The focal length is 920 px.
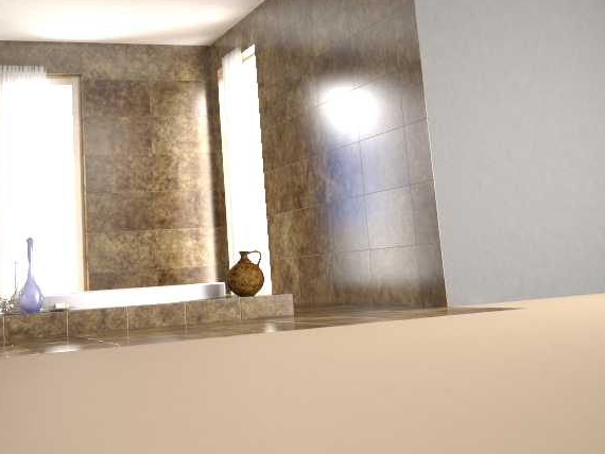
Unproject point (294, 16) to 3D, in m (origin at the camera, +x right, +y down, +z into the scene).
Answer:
(-0.06, -1.63, 6.98)

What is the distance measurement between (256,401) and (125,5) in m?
5.98

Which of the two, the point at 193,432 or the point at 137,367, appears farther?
the point at 137,367

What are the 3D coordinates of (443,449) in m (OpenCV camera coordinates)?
(0.19, 0.30, 1.34)

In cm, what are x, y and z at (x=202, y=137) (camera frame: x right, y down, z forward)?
(-97, -86, 881)

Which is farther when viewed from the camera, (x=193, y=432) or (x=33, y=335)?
(x=33, y=335)

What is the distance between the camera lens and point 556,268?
5623 mm

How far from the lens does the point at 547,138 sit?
5684mm

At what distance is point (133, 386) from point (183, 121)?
6580 mm

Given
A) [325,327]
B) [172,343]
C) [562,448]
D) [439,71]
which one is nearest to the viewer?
[562,448]

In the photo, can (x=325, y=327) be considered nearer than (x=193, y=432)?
No

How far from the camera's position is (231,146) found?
8.28 meters

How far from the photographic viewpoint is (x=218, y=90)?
8718mm

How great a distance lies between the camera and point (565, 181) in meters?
5.71

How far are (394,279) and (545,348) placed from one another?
3184mm

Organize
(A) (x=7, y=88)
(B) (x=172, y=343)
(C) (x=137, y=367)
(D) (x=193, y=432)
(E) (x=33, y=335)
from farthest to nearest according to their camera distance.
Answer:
(A) (x=7, y=88) > (E) (x=33, y=335) > (B) (x=172, y=343) > (C) (x=137, y=367) > (D) (x=193, y=432)

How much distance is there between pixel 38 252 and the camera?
809cm

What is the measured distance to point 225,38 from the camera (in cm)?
846

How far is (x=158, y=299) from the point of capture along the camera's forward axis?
542 cm

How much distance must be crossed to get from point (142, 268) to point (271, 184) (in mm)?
1674

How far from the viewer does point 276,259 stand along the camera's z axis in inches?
298

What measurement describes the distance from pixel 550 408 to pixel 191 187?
7288 mm

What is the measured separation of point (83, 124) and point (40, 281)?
57.8 inches
